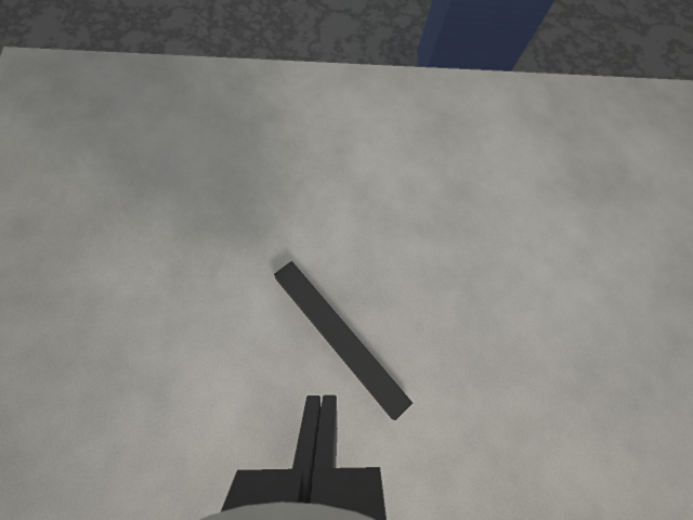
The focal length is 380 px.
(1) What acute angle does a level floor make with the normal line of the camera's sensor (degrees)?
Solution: 69
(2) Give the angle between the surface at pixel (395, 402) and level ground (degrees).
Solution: 0
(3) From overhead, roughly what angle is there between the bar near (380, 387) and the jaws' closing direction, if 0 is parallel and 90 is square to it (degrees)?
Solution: 50
